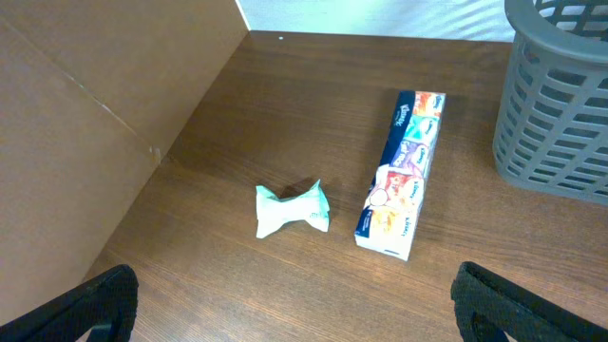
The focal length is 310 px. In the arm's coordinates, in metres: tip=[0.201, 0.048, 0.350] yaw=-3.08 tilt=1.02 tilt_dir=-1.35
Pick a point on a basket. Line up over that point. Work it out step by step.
Basket: at (549, 146)
Going straight down, the gripper lands at: (373, 338)
Gap right in the image ≈ 0.210 m
Gap up in the image ≈ 0.172 m
Image right, in the arm's axes = (cos(yaw), sin(yaw)) = (cos(-3.08), sin(-3.08)) = (-0.998, -0.062)
Image up, in the arm's axes = (-sin(yaw), cos(yaw)) = (0.062, -0.998)
Move = gap right × image right + gap up × image up = 0.210 × (-0.998, -0.062) + 0.172 × (0.062, -0.998) = (-0.199, -0.185) m
Goal = tip + move = (0.201, 0.048) + (-0.199, -0.185) = (0.002, -0.137) m
Distance to move = √((-0.199)² + (-0.185)²) = 0.272 m
Lined up before moving (within 0.02 m)? 0.272 ≥ 0.02, so no
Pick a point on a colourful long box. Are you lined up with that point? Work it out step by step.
Colourful long box: at (385, 231)
Going straight down, the gripper lands at: (373, 338)
Gap right in the image ≈ 0.031 m
Gap up in the image ≈ 0.123 m
Image right, in the arm's axes = (cos(yaw), sin(yaw)) = (cos(-3.08), sin(-3.08)) = (-0.998, -0.062)
Image up, in the arm's axes = (-sin(yaw), cos(yaw)) = (0.062, -0.998)
Move = gap right × image right + gap up × image up = 0.031 × (-0.998, -0.062) + 0.123 × (0.062, -0.998) = (-0.023, -0.125) m
Goal = tip + move = (0.201, 0.048) + (-0.023, -0.125) = (0.178, -0.077) m
Distance to move = √((-0.023)² + (-0.125)²) = 0.127 m
Lined up (within 0.02 m)? 0.127 ≥ 0.02, so no
